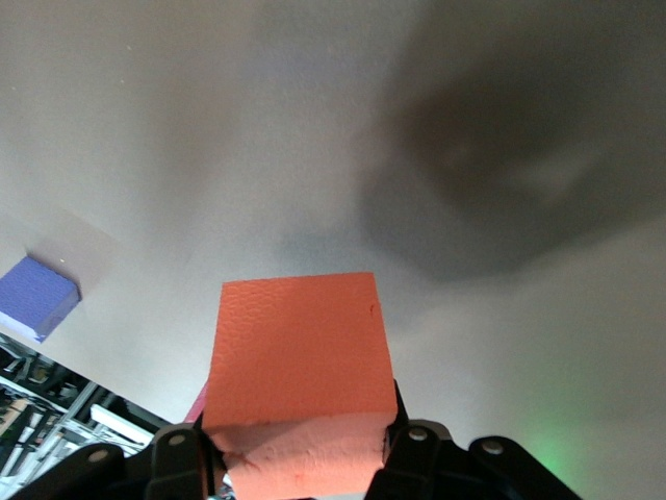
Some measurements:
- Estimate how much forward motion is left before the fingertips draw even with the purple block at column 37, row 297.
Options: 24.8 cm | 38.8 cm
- 24.8 cm
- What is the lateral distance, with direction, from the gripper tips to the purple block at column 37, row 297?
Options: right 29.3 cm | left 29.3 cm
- left 29.3 cm
